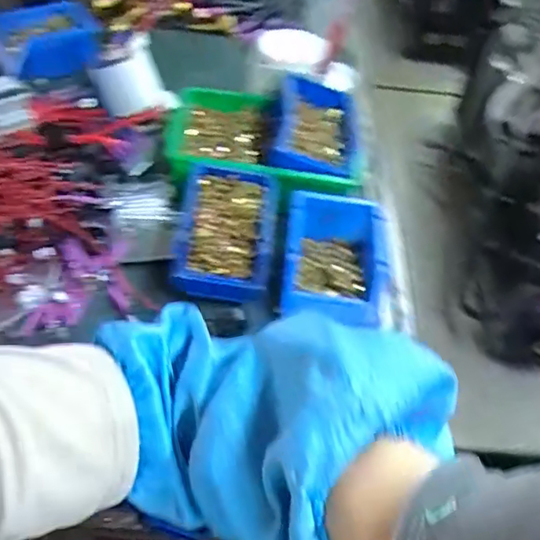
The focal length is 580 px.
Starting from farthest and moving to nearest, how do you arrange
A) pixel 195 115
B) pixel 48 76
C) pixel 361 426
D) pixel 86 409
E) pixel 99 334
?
pixel 48 76, pixel 195 115, pixel 99 334, pixel 86 409, pixel 361 426

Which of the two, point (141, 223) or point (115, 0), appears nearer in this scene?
point (141, 223)

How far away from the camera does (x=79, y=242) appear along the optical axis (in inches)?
26.10

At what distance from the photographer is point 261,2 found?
1282 mm

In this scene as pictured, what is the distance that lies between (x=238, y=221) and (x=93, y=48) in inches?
16.41

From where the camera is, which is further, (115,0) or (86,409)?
(115,0)

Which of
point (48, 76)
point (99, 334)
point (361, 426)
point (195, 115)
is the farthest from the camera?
point (48, 76)

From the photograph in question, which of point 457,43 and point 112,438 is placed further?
point 457,43

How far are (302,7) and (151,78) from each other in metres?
0.550

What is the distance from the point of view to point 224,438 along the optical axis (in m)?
0.258

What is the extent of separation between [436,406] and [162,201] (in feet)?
1.794

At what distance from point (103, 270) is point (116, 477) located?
0.410 meters

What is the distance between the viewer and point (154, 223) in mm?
720

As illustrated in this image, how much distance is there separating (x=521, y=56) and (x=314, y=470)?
0.678 meters

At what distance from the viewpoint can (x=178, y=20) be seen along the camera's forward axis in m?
1.121

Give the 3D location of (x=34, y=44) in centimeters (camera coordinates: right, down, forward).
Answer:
(-36.2, -34.5, 89.7)

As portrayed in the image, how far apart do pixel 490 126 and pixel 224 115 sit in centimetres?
35.9

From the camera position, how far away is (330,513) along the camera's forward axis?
23.1cm

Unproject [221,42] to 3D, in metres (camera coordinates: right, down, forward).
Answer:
(-0.096, -0.444, 1.151)

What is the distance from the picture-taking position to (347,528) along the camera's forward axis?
0.230 metres

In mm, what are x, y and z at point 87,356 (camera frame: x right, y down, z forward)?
(-94, 45, 296)

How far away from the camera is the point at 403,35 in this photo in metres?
1.183

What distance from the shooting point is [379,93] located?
1119 millimetres
